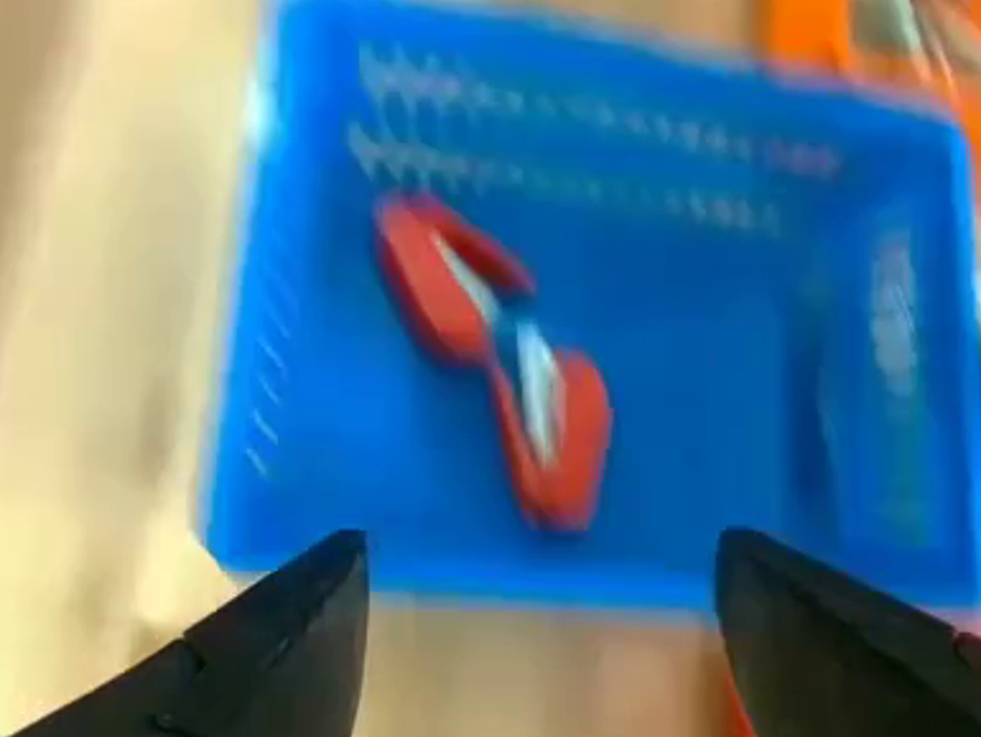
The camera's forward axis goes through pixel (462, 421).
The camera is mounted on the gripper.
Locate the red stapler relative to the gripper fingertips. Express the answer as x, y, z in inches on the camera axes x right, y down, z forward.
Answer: (-0.2, -1.2, 3.6)
